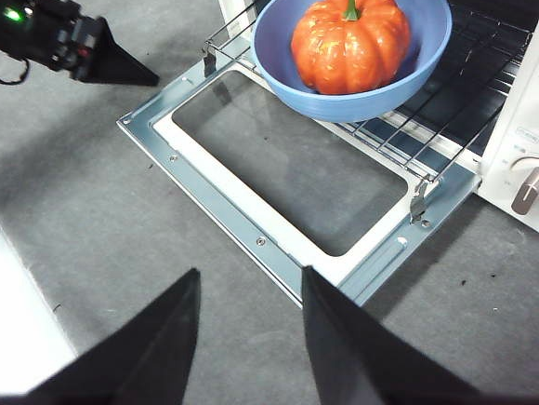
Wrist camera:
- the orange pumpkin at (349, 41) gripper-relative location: 7 cm to the right, 6 cm up, 19 cm forward.
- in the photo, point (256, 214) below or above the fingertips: Above.
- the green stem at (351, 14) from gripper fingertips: 23 cm.
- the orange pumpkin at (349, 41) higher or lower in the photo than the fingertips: Higher.
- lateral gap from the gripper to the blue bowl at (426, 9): 12 cm to the right.
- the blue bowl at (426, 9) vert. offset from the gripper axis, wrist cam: 8 cm up.
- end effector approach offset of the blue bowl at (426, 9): 21 cm.
